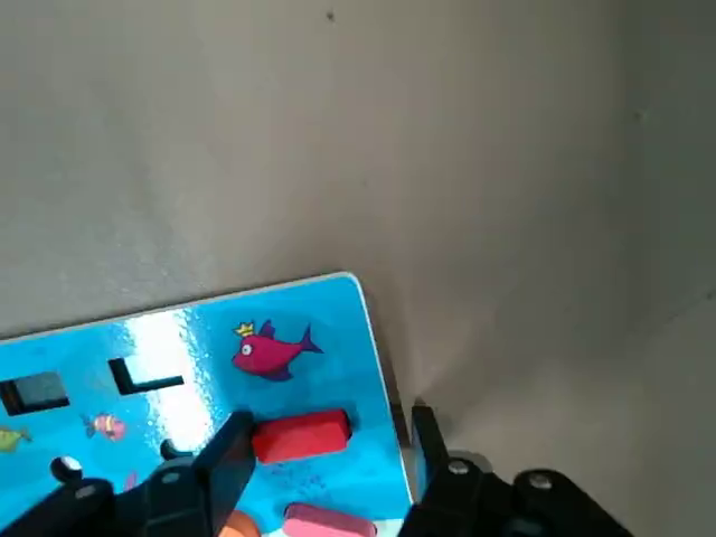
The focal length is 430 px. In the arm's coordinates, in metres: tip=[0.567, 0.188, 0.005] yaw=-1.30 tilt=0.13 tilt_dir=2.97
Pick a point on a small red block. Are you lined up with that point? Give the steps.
Small red block: at (319, 433)
Going straight down, the gripper lands at: (335, 422)
Error right in the picture ≈ -0.005 m
Error up in the picture ≈ 0.001 m
Picture right, in the arm's axes = (cos(yaw), sin(yaw)) = (cos(-1.30), sin(-1.30)) = (0.267, -0.964)
Picture up, in the arm's axes = (-sin(yaw), cos(yaw)) = (0.964, 0.267)
Move = error right × picture right + error up × picture up = -0.005 × (0.267, -0.964) + 0.001 × (0.964, 0.267) = (0.000, 0.005) m
Goal = tip + move = (0.567, 0.188) + (0.000, 0.005) = (0.567, 0.193) m
Length of the move = √(0.000² + 0.005²) = 0.005 m
Lined up (within 0.02 m)? 0.005 < 0.02, so yes
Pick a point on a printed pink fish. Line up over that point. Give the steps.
Printed pink fish: at (264, 357)
Going straight down, the gripper lands at: (335, 422)
Error right in the picture ≈ -0.024 m
Error up in the picture ≈ 0.026 m
Picture right, in the arm's axes = (cos(yaw), sin(yaw)) = (cos(-1.30), sin(-1.30)) = (0.267, -0.964)
Picture up, in the arm's axes = (-sin(yaw), cos(yaw)) = (0.964, 0.267)
Move = error right × picture right + error up × picture up = -0.024 × (0.267, -0.964) + 0.026 × (0.964, 0.267) = (0.019, 0.030) m
Goal = tip + move = (0.567, 0.188) + (0.019, 0.030) = (0.586, 0.218) m
Length of the move = √(0.019² + 0.030²) = 0.036 m
Lined up already (within 0.02 m)? 0.036 ≥ 0.02, so no
